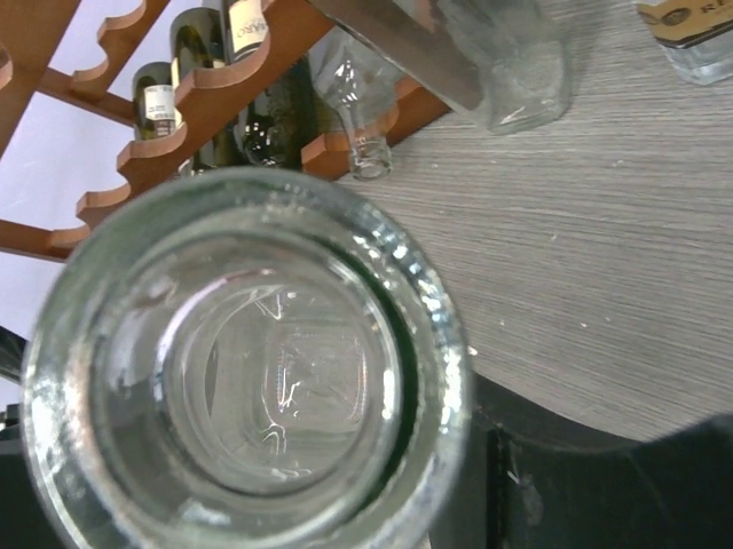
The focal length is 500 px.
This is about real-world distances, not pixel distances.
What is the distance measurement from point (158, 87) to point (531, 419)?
58.0 centimetres

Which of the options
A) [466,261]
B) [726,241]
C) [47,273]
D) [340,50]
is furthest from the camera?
[47,273]

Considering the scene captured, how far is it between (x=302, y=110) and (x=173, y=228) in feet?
1.196

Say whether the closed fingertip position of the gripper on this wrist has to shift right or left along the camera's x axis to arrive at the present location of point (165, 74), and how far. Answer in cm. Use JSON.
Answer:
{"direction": "left", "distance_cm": 21.3}

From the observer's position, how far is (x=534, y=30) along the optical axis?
0.318 meters

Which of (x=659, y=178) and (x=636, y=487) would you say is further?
(x=659, y=178)

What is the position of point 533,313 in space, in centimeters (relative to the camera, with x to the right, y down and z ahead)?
(9.1, 2.2, 28.5)

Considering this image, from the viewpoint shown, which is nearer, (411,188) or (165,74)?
(411,188)

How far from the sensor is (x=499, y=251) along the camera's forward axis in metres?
0.306

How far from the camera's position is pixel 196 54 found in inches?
19.05

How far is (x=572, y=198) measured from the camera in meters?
0.283

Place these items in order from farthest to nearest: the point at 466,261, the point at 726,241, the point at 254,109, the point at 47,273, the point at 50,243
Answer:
the point at 47,273, the point at 50,243, the point at 254,109, the point at 466,261, the point at 726,241

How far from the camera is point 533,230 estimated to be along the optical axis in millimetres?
294

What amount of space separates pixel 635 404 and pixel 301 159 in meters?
0.277

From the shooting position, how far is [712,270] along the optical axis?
234mm

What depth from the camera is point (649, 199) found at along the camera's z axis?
0.842 feet

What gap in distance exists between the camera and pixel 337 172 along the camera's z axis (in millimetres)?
403

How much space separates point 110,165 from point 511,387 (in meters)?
0.712

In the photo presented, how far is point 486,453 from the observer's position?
0.075 meters

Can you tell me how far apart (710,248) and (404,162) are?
0.198m

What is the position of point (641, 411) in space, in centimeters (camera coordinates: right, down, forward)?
(12.7, 6.4, 24.1)

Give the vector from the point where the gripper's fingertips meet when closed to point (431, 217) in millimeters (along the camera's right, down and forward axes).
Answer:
(62, -58, 198)

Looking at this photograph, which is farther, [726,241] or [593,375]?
[593,375]

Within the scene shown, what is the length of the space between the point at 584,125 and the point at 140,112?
1.548 feet

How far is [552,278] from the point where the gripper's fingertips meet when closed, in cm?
18.0

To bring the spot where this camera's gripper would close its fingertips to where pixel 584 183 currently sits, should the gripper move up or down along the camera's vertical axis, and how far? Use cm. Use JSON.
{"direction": "up", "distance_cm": 6.9}

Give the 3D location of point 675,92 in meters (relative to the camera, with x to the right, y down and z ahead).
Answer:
(0.150, -0.090, 0.259)
